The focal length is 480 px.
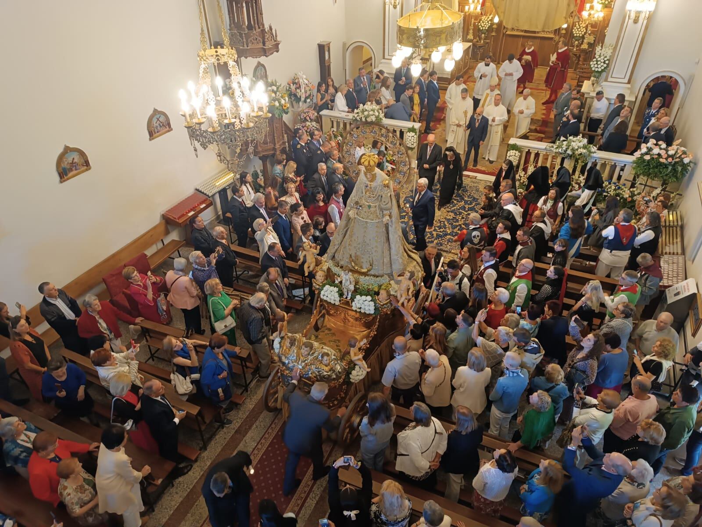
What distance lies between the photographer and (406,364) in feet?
18.6

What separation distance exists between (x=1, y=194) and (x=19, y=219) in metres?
0.45

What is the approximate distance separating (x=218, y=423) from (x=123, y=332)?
2801mm

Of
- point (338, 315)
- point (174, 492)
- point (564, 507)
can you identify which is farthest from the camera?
point (338, 315)

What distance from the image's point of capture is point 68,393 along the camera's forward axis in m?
5.67

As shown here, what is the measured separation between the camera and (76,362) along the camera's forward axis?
21.6 ft

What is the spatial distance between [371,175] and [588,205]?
5.68 m

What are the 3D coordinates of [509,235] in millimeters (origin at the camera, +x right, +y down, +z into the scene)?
(2537, -447, 7758)

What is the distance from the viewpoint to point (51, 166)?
7355 millimetres

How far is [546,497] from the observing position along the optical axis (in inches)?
173

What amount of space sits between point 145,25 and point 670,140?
10609 mm

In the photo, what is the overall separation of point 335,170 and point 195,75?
345cm

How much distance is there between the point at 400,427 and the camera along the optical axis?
19.9 ft

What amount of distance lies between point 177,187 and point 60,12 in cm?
356

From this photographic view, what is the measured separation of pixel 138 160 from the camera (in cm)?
880

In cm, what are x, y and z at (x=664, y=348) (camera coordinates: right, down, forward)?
(362, 98, 559)

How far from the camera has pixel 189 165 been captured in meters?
10.0

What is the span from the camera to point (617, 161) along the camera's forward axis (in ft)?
33.7

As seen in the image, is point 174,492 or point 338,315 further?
point 338,315

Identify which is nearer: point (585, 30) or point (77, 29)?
point (77, 29)

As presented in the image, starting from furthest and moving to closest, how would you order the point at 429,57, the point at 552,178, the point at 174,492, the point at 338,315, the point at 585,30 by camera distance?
1. the point at 585,30
2. the point at 429,57
3. the point at 552,178
4. the point at 338,315
5. the point at 174,492

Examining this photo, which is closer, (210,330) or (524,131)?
(210,330)

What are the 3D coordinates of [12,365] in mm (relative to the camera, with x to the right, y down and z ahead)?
(-4911, 1478, 7008)
